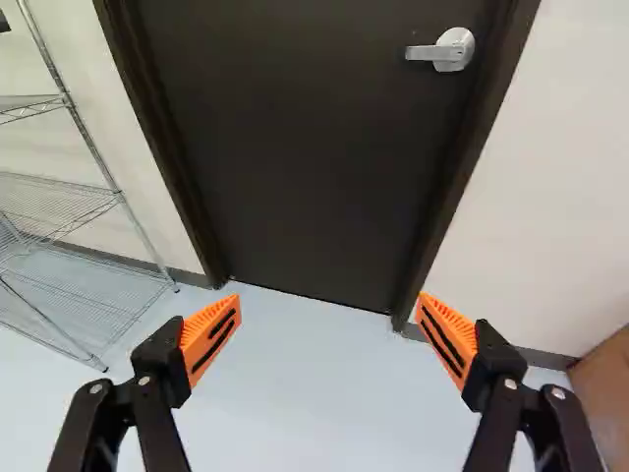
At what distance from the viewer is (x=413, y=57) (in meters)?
0.481

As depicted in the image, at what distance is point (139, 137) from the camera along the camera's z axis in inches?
28.47

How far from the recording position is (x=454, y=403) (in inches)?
32.06

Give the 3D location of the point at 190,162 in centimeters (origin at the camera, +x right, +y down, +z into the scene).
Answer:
(-46.7, -29.4, 82.1)

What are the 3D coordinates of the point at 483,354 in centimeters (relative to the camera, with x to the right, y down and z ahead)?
(7.8, 5.3, 11.2)

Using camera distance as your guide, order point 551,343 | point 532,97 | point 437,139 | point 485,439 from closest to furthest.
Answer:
point 485,439, point 532,97, point 437,139, point 551,343

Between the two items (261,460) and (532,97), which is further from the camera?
(261,460)

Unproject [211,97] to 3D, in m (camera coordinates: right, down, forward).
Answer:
(-0.316, -0.424, 0.662)

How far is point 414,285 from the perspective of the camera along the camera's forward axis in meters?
0.818

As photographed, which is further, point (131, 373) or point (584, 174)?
point (131, 373)

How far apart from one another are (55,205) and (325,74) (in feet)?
4.067

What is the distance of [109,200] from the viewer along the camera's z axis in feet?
2.997

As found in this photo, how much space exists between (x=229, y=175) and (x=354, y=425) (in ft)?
3.117

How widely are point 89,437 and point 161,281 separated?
4.422ft

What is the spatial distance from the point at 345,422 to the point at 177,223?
3.185 ft

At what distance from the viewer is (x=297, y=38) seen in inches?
20.96

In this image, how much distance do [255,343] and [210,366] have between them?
17.8cm

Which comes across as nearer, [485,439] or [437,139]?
[485,439]

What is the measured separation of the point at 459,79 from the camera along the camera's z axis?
1.683 feet

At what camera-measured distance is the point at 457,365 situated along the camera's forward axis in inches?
4.98

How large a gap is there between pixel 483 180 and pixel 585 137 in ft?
0.625

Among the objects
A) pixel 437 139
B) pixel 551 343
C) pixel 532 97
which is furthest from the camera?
pixel 551 343

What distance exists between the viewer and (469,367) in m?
0.115
